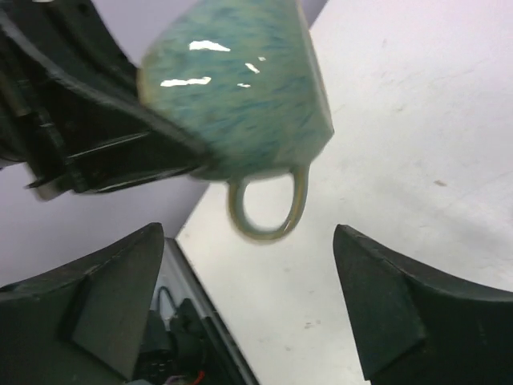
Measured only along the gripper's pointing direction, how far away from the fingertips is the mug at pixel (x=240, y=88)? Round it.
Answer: 5 centimeters
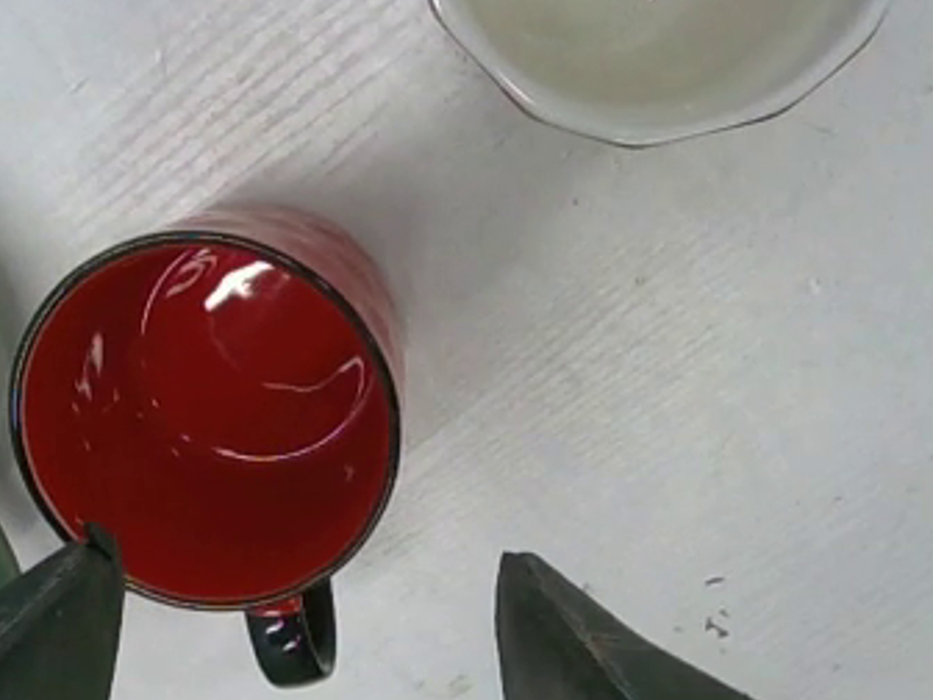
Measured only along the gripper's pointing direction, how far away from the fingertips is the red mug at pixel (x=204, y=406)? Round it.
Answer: 13 centimeters
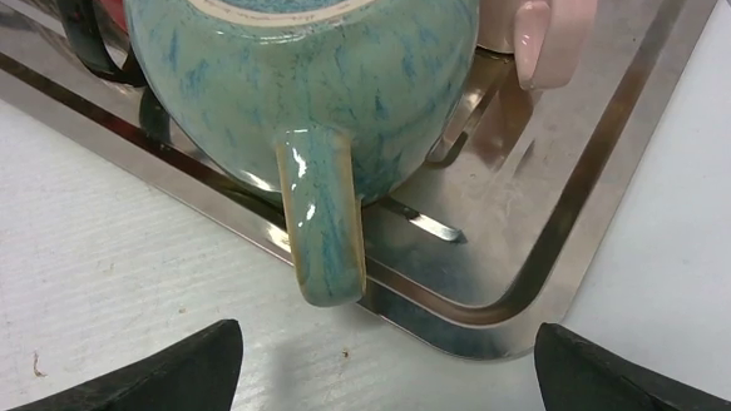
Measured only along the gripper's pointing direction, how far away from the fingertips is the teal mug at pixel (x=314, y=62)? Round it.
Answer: 4 centimeters
